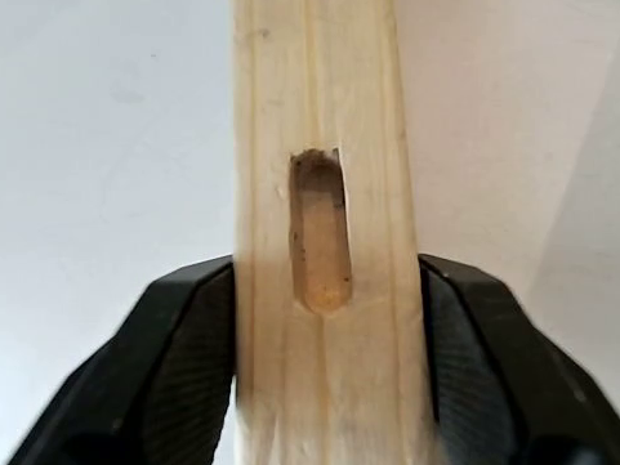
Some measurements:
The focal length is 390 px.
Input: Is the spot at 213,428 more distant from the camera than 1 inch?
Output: yes
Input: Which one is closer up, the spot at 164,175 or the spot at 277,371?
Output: the spot at 277,371
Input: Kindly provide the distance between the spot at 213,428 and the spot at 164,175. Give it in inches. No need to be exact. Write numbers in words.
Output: three inches
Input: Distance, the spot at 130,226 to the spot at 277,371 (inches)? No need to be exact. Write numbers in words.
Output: three inches
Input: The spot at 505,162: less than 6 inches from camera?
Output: yes
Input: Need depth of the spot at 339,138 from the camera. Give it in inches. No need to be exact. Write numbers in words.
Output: four inches
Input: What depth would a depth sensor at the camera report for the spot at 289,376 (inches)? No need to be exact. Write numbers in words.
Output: three inches
